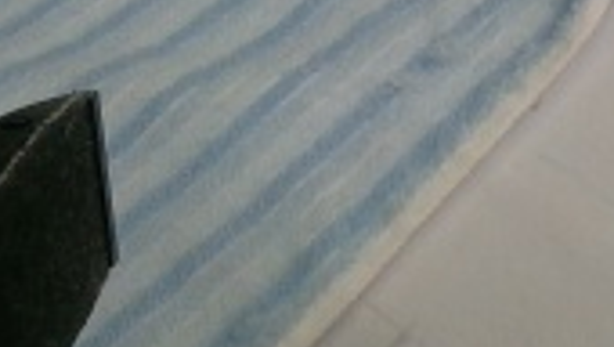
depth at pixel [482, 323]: 16.7 cm
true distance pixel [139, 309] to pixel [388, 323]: 5.2 cm
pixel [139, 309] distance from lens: 16.9 cm
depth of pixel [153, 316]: 16.8 cm
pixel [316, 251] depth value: 17.7 cm
